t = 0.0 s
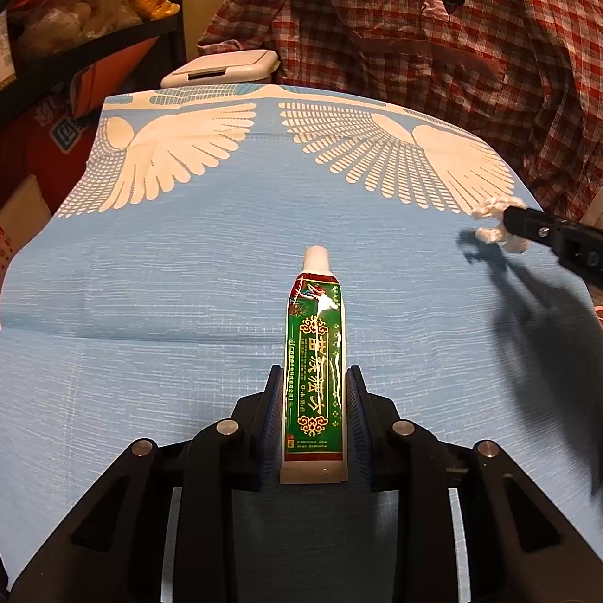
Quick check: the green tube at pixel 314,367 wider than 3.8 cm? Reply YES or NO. NO.
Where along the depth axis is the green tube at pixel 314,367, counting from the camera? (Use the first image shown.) Approximately 12.0 cm.
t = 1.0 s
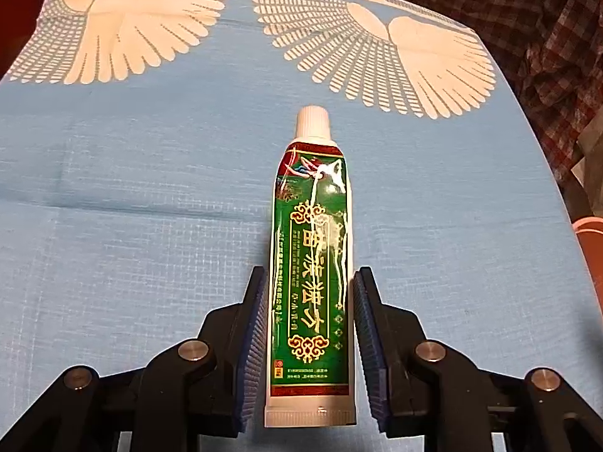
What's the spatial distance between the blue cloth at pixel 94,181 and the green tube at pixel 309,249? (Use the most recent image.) Approximately 15.4 cm.
